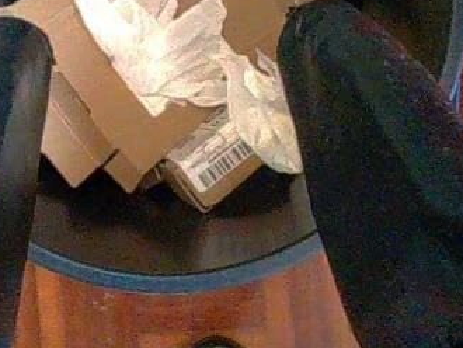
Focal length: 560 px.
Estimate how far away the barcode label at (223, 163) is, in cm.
36.4
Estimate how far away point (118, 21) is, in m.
0.395
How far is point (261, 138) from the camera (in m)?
0.360
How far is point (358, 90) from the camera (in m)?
0.069
